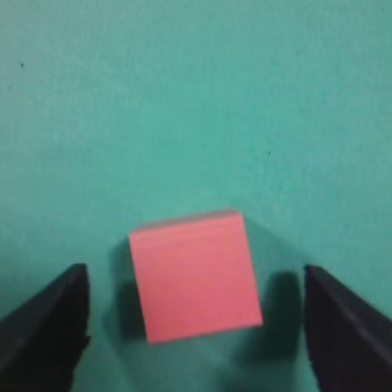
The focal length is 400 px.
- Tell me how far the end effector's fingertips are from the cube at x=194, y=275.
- I'd put it at 0.012m.
